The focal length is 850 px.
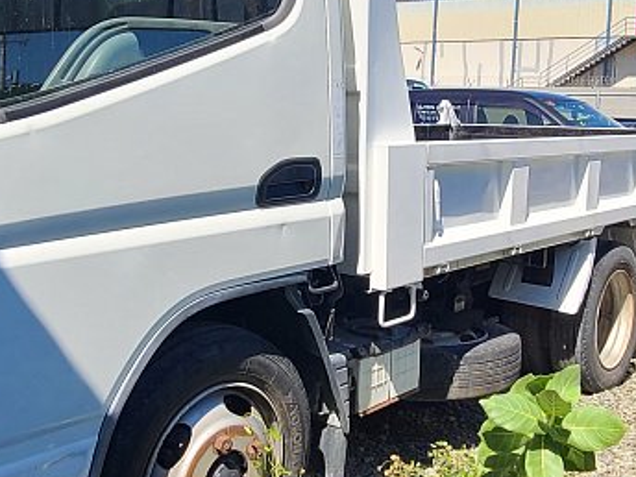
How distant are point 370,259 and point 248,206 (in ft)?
1.99

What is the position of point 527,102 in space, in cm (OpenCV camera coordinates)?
(216, -141, 880)

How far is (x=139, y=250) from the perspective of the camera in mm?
2248

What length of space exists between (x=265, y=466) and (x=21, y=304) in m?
1.08

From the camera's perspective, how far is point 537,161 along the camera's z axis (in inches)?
157

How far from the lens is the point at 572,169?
4422 mm

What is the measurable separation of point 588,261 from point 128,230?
3077 mm

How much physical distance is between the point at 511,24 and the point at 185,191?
38.8 meters

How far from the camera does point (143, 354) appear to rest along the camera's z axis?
2.30 meters

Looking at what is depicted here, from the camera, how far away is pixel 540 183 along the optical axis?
412 centimetres

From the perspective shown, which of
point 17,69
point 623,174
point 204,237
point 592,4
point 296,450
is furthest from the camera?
point 592,4

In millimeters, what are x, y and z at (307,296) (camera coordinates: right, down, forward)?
(-37, 197, 2937)

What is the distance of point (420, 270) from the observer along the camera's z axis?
319 cm

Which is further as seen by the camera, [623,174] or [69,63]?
[623,174]

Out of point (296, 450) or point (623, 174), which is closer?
point (296, 450)

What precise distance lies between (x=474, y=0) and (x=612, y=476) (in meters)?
38.4

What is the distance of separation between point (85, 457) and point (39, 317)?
1.34 feet

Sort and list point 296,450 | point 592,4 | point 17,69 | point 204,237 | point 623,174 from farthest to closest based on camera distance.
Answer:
point 592,4, point 623,174, point 296,450, point 204,237, point 17,69

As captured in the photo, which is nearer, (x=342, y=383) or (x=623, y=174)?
(x=342, y=383)

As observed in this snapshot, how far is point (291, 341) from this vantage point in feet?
9.48

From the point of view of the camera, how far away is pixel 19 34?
207 centimetres

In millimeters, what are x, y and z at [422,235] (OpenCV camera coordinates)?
(385, -14, 3171)

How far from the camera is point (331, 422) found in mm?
2997
